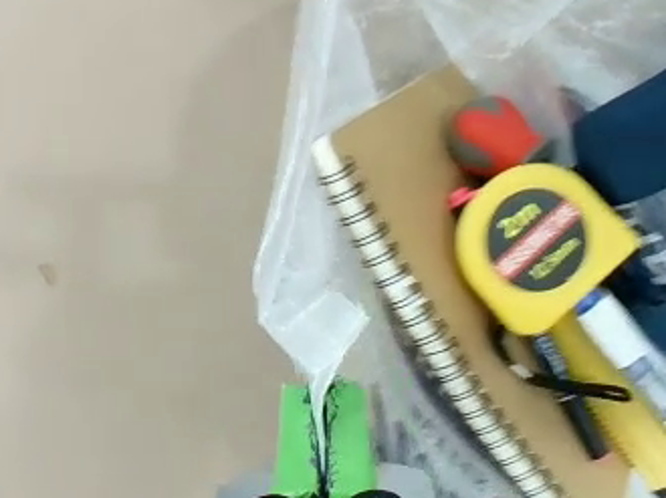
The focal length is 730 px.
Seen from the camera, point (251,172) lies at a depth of 34.6 cm.
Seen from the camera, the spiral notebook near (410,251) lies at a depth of 24.3 cm.
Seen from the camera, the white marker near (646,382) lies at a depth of 26.1 cm.
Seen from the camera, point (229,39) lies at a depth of 34.1 cm.
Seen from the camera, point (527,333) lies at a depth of 25.0 cm.
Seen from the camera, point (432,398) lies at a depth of 24.8 cm.
